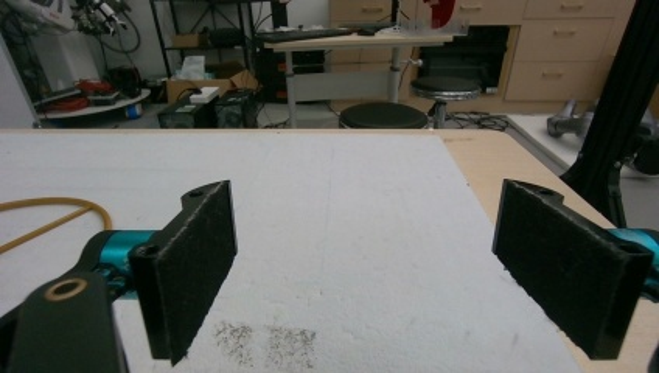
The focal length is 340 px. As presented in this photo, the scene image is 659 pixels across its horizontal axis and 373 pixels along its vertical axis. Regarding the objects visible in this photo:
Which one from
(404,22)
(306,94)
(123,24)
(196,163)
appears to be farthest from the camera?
(123,24)

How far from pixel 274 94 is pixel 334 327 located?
2833mm

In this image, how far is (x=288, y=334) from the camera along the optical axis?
0.168 m

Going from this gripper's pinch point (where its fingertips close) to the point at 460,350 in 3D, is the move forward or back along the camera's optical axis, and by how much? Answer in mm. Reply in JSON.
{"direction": "forward", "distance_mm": 46}

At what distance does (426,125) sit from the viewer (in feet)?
3.779

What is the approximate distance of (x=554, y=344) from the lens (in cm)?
16.0

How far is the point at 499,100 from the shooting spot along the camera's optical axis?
2479mm

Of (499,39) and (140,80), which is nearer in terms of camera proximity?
(499,39)

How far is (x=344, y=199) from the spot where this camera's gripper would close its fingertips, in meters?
0.169

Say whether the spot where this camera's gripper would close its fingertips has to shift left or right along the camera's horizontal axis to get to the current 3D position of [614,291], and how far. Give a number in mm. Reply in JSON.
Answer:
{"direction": "right", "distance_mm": 45}

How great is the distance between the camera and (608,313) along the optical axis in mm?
64

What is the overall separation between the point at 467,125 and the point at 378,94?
31.57 inches

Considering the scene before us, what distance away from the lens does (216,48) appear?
2.815m

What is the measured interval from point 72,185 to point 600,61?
2.990 meters

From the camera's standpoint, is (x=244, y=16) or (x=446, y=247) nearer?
(x=446, y=247)

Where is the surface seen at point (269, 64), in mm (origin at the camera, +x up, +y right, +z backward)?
(984, -481, -2733)

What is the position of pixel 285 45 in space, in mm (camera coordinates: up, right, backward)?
(553, -173, -1330)

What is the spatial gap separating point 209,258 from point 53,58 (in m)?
3.073

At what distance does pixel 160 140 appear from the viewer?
1.344ft

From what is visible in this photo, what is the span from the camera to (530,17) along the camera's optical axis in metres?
2.209

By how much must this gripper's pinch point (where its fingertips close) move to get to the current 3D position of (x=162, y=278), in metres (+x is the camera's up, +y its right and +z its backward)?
(-0.011, -0.039, 0.051)

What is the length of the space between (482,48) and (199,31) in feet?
7.760

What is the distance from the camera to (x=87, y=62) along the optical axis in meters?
2.529

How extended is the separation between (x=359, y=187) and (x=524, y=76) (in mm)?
2602

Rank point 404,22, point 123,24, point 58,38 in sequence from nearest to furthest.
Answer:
1. point 404,22
2. point 58,38
3. point 123,24

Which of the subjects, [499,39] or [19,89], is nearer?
[19,89]

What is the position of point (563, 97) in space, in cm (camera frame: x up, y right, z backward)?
(63.9, 168.4, -241.0)
